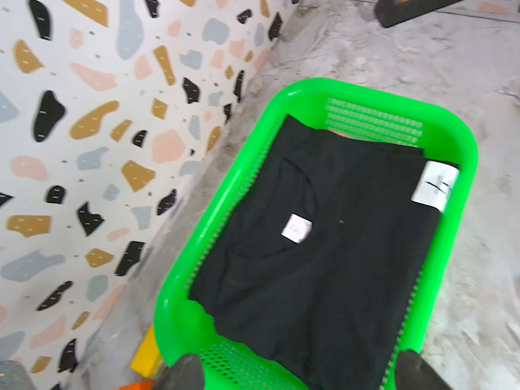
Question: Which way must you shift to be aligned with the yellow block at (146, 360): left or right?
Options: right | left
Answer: left

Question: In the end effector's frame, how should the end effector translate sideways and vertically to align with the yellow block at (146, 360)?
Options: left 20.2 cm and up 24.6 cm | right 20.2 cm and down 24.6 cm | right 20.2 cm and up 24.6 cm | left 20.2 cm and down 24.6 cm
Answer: left 20.2 cm and down 24.6 cm

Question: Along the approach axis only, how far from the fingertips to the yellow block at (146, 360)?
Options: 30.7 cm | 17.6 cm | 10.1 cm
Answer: 17.6 cm

